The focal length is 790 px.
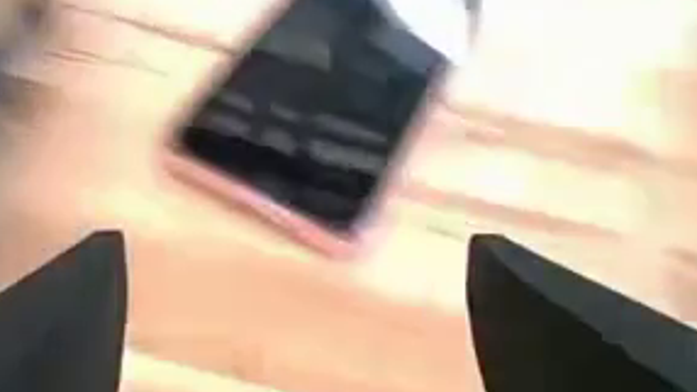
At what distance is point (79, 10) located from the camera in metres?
0.299

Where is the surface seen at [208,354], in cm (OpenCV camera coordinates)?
(-4.2, 4.7, 23.4)

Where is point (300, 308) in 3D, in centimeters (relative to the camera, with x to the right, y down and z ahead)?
(-1.6, 3.5, 25.0)

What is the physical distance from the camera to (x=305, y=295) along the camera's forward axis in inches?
9.96

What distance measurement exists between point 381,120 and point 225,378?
0.114 m

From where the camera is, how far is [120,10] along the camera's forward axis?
30.4 centimetres

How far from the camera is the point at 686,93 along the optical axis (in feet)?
1.164

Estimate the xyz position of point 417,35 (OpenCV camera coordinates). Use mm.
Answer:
(27, -66, 327)

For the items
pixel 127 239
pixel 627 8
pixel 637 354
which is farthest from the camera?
pixel 627 8

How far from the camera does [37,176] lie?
25.2cm

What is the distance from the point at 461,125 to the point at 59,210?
153 millimetres

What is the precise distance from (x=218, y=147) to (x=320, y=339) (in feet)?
0.244

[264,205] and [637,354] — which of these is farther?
[264,205]

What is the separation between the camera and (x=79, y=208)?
25.0 centimetres

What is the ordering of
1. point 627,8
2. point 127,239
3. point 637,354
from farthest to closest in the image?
point 627,8
point 127,239
point 637,354

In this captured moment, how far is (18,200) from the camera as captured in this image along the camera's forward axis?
24.5 centimetres

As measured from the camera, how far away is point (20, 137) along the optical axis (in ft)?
0.848

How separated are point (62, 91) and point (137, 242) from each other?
69mm

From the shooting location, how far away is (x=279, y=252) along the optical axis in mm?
259

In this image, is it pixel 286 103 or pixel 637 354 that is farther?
pixel 286 103

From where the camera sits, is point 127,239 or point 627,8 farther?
point 627,8

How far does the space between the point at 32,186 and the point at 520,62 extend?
0.204 metres

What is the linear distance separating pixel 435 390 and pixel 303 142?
93 mm
